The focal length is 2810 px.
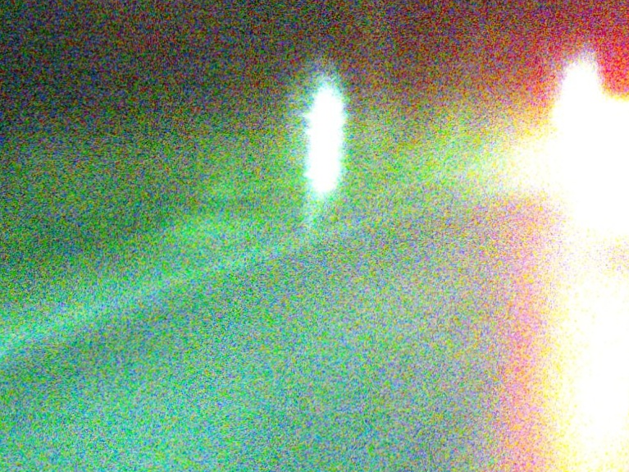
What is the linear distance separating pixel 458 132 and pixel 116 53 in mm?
14087

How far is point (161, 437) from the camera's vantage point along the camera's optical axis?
11628mm

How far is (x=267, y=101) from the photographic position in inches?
1365

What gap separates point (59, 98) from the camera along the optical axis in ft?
104

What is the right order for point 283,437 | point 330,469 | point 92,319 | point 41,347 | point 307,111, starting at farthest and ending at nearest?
point 307,111 → point 92,319 → point 41,347 → point 283,437 → point 330,469

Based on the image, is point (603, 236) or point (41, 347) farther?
point (603, 236)

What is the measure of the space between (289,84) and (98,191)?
4.91 metres

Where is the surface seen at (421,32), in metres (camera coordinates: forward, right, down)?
(41.98, 1.60, -3.02)

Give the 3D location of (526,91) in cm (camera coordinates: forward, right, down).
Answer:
(4471, 337, -229)

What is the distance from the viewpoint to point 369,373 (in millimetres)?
13901

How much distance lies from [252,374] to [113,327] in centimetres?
274

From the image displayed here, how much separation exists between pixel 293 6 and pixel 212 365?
2206 cm

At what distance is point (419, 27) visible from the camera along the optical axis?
1662 inches

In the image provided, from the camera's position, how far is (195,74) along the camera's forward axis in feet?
113

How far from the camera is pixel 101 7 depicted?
32.4 metres

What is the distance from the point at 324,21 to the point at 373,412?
24221 mm

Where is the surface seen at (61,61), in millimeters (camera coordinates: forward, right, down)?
(32242, -2885, -1970)

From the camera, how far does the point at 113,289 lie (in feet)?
61.3

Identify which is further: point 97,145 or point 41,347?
point 97,145

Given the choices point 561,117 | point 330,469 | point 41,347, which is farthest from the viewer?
point 561,117

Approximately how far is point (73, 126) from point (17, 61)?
4.21ft

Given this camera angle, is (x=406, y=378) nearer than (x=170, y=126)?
Yes

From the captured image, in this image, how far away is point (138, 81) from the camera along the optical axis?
32568 mm
